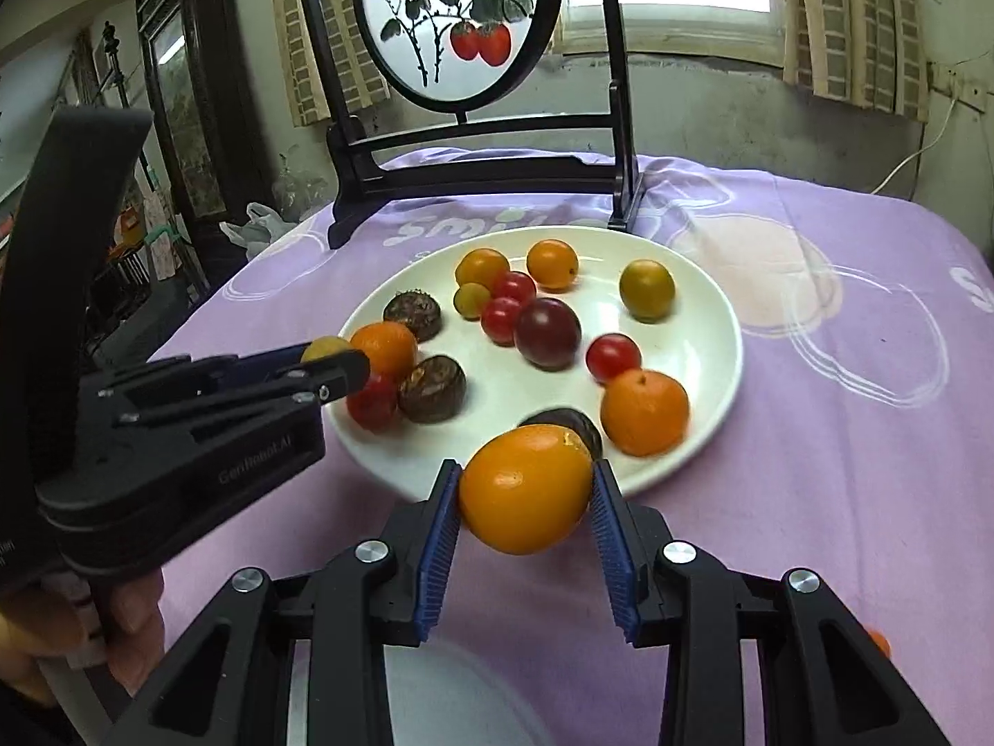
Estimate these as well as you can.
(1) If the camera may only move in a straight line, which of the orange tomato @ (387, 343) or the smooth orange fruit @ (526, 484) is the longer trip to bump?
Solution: the orange tomato
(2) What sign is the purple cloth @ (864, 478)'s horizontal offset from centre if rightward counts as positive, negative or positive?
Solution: positive
